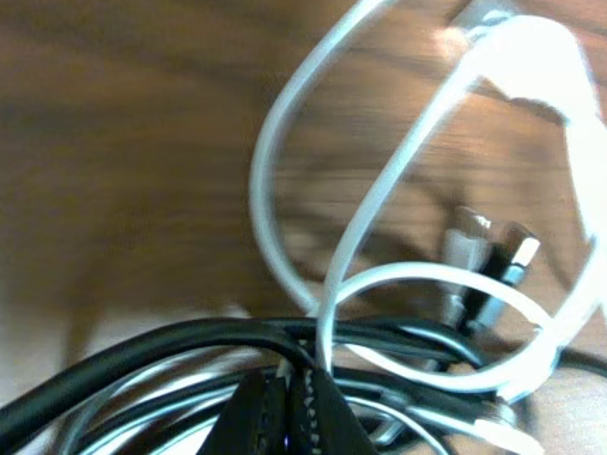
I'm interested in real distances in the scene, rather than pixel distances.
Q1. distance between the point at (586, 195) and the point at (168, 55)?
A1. Approx. 13.2 cm.

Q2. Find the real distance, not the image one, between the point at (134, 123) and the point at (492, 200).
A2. Approx. 10.0 cm.

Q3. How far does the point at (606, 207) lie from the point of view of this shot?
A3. Approx. 15.1 cm.

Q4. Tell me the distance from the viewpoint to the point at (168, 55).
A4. Approx. 9.8 cm.

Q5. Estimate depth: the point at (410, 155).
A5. Approx. 12.1 cm.

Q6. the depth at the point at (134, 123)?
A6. Approx. 9.8 cm.

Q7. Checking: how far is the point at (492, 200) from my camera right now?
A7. Approx. 13.6 cm.

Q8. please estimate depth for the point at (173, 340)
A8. Approx. 10.4 cm.

